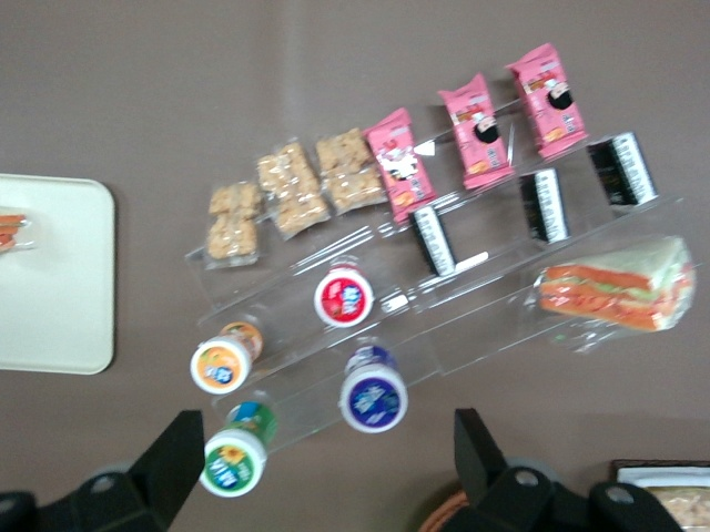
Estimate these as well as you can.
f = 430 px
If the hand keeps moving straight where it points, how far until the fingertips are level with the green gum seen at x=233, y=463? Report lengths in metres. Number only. 0.19
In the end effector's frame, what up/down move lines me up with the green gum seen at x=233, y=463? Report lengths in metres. 0.14 down
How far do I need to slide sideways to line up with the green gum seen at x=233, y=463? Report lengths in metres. 0.10 to the left
